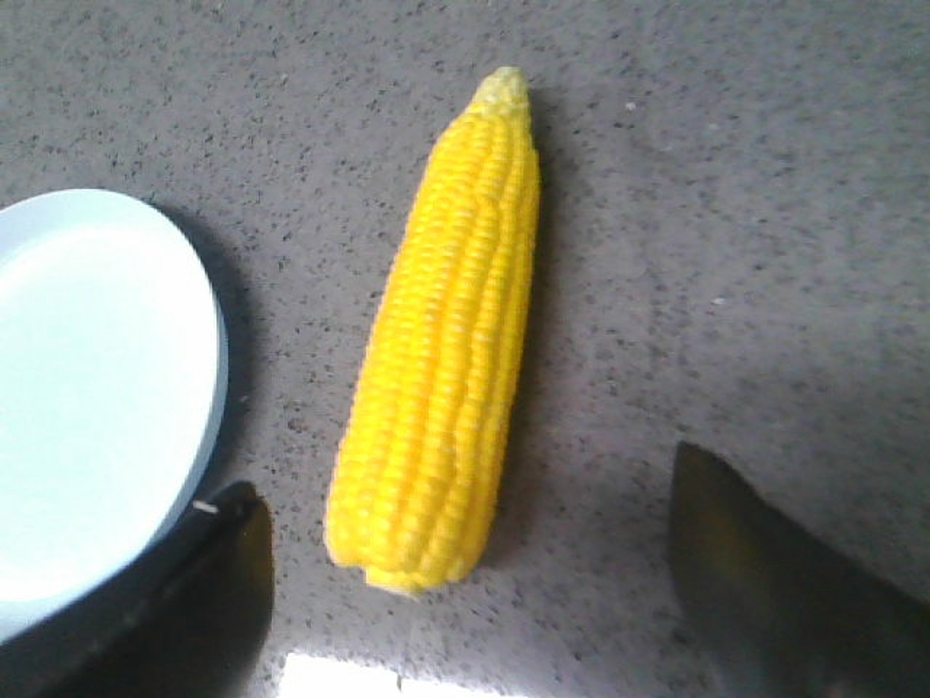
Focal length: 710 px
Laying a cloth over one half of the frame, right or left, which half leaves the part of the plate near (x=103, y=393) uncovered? right
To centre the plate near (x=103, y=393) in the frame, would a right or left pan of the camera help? left
